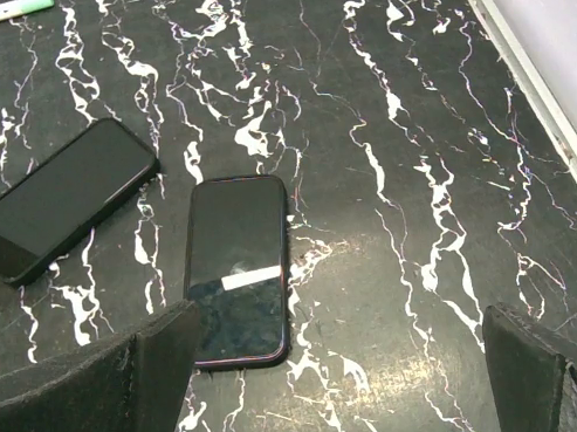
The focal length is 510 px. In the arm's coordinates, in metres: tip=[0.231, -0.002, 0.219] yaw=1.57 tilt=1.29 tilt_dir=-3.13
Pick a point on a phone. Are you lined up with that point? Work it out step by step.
Phone: at (31, 225)
Going straight down, the gripper lands at: (371, 407)
Gap right in the picture ≈ -0.266 m
Gap up in the picture ≈ 0.142 m
Picture right, in the arm's axes = (cos(yaw), sin(yaw)) = (cos(1.57), sin(1.57)) = (0.001, 1.000)
Picture up, in the arm's axes = (-sin(yaw), cos(yaw)) = (-1.000, 0.001)
Move = gap right · picture right + gap up · picture up = -0.266 · (0.001, 1.000) + 0.142 · (-1.000, 0.001) = (-0.142, -0.266) m
Target = tip + move = (0.231, -0.002) + (-0.142, -0.266) = (0.089, -0.268) m
Length of the move = √((-0.142)² + (-0.266)²) = 0.302 m
Lined up (within 0.02 m)? 0.302 ≥ 0.02, so no
